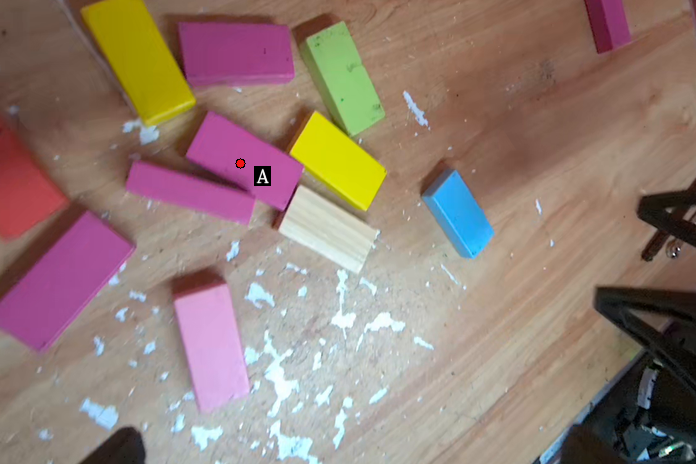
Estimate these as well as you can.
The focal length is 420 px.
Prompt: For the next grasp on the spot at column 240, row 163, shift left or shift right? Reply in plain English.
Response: That's left.

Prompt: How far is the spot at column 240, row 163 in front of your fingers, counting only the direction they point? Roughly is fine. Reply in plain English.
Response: It's 150 millimetres.

